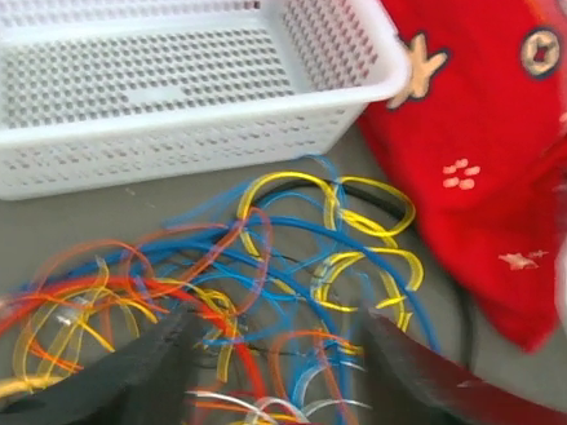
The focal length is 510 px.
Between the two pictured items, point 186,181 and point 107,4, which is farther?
point 107,4

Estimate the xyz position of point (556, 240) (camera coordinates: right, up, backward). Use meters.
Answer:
(0.215, -0.023, -0.399)

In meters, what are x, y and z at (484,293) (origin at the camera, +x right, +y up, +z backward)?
(0.145, -0.059, -0.362)

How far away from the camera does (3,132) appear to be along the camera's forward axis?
288 mm

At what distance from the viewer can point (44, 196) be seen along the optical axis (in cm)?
38.6

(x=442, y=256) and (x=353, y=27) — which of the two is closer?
(x=442, y=256)

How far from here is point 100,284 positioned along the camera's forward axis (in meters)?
0.337

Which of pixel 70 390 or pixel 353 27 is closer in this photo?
pixel 70 390

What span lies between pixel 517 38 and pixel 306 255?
221 millimetres

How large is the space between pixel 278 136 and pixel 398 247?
12.8 centimetres

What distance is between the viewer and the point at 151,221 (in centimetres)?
38.6

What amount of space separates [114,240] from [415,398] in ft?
1.073

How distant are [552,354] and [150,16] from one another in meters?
0.467

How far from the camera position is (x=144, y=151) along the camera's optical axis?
35.2 cm

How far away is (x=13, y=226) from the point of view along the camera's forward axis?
0.367 meters

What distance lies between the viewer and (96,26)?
49.7cm

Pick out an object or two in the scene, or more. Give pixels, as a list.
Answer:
- cables [279, 247]

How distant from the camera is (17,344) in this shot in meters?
0.315
